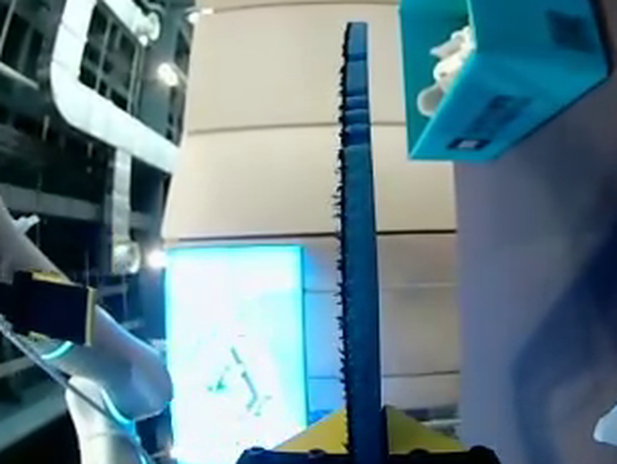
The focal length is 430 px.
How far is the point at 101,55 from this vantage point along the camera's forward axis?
5.24 meters

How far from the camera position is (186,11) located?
5.78 meters

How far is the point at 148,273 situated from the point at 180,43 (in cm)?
370.4

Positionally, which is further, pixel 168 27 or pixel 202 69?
pixel 168 27

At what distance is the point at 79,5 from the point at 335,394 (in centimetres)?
509.3

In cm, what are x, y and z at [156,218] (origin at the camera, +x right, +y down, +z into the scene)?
(-252.9, -23.2, 672.2)

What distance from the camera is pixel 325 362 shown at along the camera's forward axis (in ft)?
6.13

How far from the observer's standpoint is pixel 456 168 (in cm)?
86.1

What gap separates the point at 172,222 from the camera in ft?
6.69

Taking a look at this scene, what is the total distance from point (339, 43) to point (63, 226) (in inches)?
191.25

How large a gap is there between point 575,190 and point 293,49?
2.19 metres

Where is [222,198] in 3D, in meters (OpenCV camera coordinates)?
(-0.428, -0.166, 2.081)

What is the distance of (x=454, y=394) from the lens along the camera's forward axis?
198.8 centimetres

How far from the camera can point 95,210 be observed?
5735mm

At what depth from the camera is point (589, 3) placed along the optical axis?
12.19 inches

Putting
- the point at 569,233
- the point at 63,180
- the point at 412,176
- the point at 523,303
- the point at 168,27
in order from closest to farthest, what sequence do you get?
the point at 569,233 → the point at 523,303 → the point at 412,176 → the point at 63,180 → the point at 168,27

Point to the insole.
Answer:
(355, 263)

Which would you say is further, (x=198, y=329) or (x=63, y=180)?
(x=63, y=180)
